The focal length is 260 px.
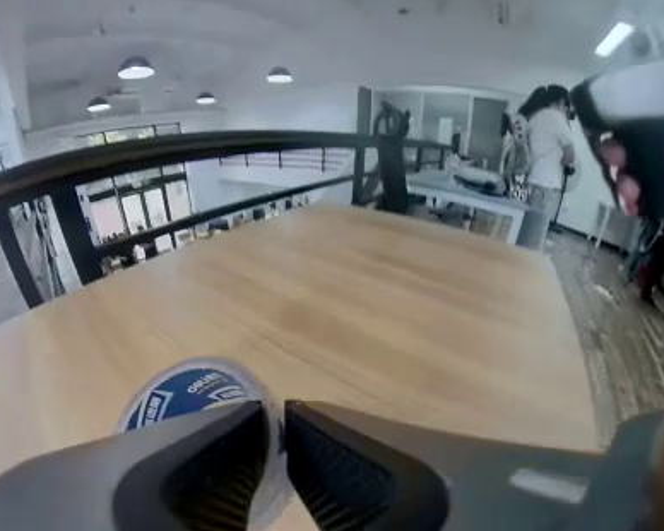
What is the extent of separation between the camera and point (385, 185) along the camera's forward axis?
3.968 ft

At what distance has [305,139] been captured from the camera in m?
1.019

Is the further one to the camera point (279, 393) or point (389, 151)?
point (389, 151)

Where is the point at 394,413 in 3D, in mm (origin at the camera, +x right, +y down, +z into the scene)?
(72, 158, 256)

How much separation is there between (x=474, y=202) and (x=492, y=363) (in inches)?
58.26

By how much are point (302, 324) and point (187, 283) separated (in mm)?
250

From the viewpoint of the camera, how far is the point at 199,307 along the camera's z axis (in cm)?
38.5

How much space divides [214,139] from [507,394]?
0.870 metres

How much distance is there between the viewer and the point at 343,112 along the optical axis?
6703mm

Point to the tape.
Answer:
(183, 399)

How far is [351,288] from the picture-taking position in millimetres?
474

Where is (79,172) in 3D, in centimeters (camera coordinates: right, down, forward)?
(-53.5, -22.0, 38.5)

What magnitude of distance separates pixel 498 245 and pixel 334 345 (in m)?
0.659

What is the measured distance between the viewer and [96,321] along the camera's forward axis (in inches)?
12.51

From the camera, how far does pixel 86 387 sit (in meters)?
0.211

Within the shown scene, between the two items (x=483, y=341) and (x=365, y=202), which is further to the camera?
(x=365, y=202)

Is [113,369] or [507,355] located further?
[507,355]

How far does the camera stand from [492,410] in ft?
0.862
